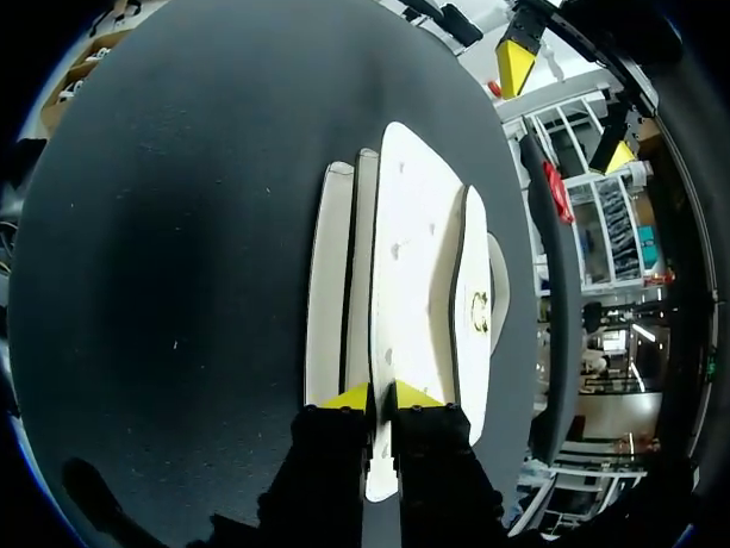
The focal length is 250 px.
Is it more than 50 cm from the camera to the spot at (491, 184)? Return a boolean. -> false
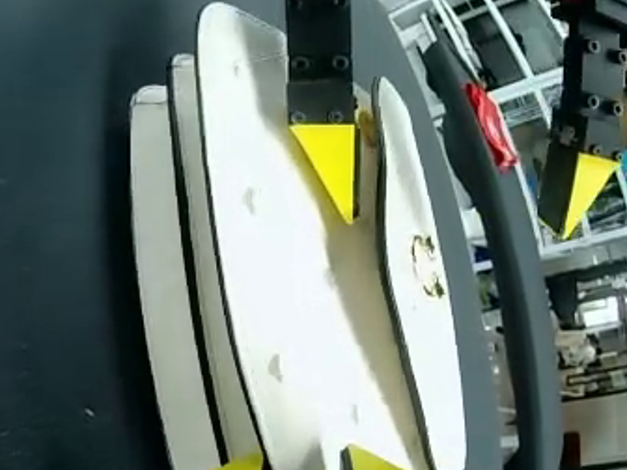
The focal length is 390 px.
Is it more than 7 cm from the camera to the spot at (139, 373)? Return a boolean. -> true
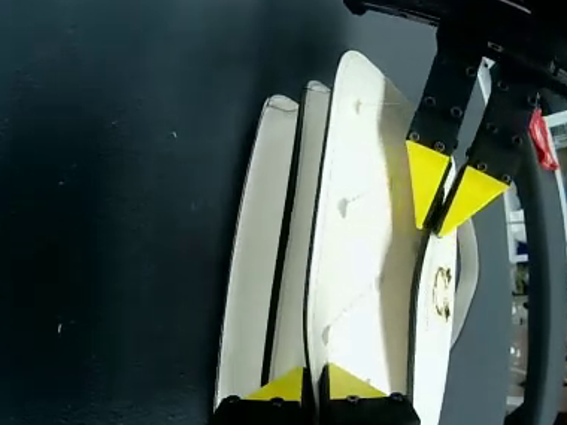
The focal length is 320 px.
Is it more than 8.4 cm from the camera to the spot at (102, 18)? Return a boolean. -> true
